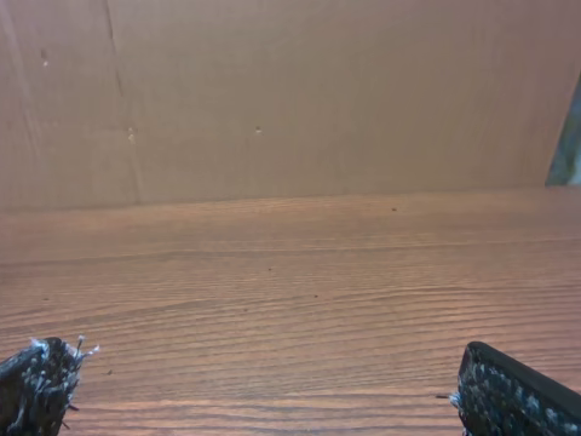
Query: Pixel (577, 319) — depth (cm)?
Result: ~37.2 cm.
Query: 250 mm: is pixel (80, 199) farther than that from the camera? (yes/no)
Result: Yes.
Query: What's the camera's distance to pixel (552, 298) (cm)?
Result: ~39.9 cm.
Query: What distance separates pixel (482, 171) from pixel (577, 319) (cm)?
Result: ~32.8 cm.
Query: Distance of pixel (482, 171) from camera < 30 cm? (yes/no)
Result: No.
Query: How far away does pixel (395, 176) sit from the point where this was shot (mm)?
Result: ~640 mm.
